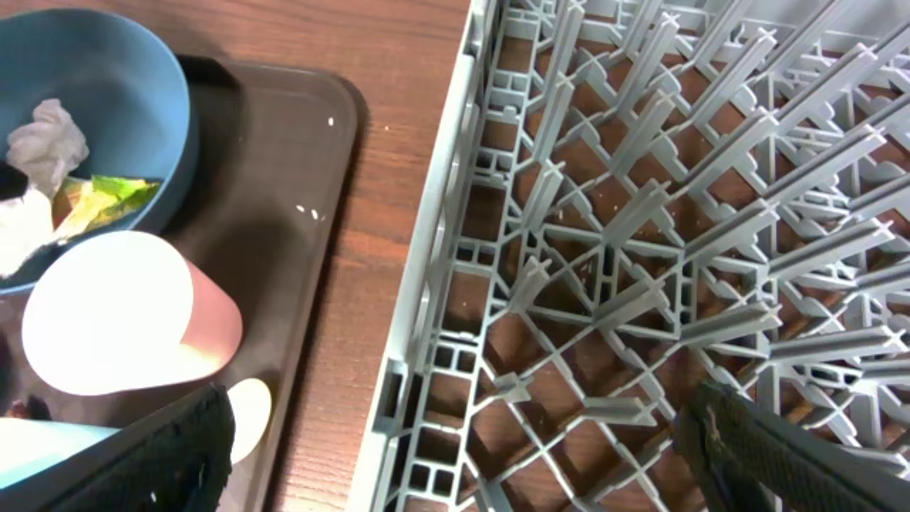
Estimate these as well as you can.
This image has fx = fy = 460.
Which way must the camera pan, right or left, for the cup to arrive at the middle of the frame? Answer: left
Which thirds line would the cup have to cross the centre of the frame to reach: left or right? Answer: right
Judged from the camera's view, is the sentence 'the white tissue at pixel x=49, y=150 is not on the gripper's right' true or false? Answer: true
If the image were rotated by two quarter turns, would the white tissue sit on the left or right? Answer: right
